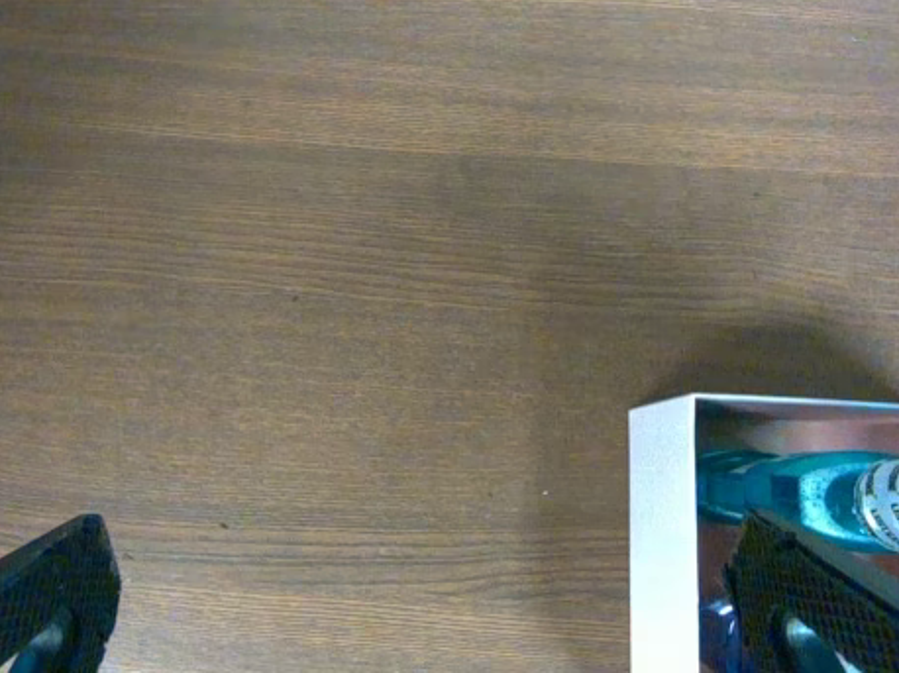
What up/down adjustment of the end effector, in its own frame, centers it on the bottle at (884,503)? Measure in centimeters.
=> down 8 centimeters
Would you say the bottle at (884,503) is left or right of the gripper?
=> right
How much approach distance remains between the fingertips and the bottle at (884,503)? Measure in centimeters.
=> ~10 centimeters
